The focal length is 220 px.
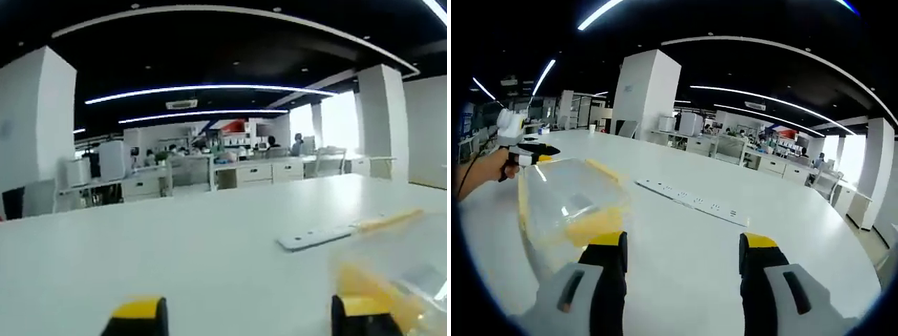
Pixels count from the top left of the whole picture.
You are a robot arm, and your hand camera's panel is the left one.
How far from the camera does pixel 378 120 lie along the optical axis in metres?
3.689

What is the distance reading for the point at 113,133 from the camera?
582.4 cm

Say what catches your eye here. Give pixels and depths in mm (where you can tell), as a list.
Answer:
- white power strip (315, 236): 330 mm
- clear plastic storage box (438, 266)
- white table (97, 250): 366 mm

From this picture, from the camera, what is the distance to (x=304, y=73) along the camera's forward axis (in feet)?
16.054

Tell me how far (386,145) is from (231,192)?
4231 mm

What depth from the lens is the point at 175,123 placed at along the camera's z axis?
619.1 centimetres

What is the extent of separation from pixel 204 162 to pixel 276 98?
487.8 cm

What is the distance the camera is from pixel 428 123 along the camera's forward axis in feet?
11.211

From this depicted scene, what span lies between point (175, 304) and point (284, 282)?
0.129 m

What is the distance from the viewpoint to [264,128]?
6247mm

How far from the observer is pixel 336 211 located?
0.459m

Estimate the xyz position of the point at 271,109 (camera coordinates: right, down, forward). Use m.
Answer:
(1.328, -1.692, 6.105)

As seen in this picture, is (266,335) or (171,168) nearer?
(266,335)

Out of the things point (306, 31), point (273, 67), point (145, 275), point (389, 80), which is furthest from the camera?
point (273, 67)

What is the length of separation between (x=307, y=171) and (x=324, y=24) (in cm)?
225.9

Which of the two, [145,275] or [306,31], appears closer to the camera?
[145,275]

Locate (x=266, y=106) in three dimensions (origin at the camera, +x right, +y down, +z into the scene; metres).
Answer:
(1.217, -1.839, 6.315)

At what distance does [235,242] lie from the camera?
1.193 ft
